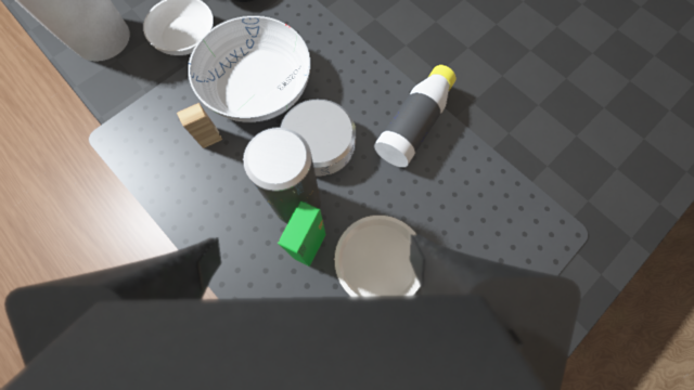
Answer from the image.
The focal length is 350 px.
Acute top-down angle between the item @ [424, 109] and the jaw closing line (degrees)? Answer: approx. 56 degrees
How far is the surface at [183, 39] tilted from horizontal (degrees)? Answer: approx. 0 degrees
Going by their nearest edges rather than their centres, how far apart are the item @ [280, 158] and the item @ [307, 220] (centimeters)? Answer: approx. 0.6 centimeters
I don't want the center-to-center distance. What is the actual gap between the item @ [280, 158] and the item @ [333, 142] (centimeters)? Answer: approx. 0.9 centimeters
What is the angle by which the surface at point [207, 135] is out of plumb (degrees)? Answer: approx. 0 degrees
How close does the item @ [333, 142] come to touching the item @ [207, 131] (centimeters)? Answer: approx. 7.5 centimeters
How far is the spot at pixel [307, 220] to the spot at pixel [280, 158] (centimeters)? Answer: approx. 5.4 centimeters
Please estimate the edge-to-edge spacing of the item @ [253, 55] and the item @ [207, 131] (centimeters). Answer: approx. 0.6 centimeters
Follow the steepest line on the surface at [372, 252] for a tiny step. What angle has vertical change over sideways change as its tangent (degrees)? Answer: approx. 0 degrees
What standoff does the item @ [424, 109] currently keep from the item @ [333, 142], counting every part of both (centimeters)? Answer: approx. 2.3 centimeters
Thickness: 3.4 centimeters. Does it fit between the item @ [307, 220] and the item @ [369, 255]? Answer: no
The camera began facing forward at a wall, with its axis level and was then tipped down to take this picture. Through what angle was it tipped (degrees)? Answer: approx. 73 degrees
